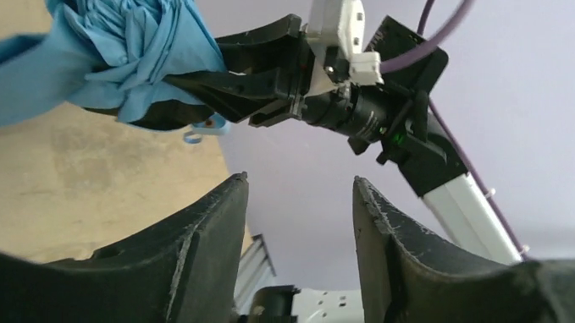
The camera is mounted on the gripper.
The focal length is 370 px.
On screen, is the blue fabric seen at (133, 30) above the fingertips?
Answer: Yes.
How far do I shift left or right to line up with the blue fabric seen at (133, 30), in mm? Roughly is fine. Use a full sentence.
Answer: I need to move sideways to line up with the blue fabric seen at (133, 30), and the move is 115 mm to the left.
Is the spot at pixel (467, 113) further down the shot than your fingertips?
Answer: No.
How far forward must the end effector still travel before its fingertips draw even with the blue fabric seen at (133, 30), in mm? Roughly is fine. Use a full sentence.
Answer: The along-axis distance from the fingertips to the blue fabric seen at (133, 30) works out to 125 mm.
